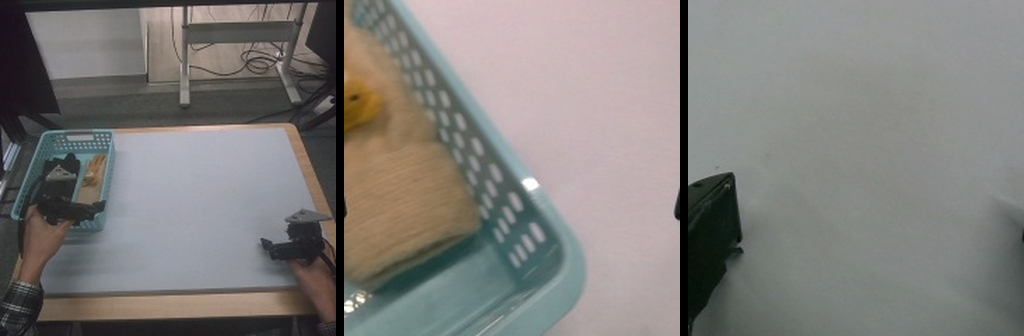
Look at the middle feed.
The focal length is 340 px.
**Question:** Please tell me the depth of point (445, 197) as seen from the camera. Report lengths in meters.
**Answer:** 0.169 meters

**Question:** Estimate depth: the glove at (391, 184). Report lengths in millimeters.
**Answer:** 162 millimeters

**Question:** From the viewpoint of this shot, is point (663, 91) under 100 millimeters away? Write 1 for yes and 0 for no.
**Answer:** 0

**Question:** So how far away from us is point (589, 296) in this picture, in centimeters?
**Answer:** 19.7 centimeters

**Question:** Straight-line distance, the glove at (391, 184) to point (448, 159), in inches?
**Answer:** 1.3 inches

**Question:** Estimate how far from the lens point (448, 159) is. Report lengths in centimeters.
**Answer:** 17.9 centimeters

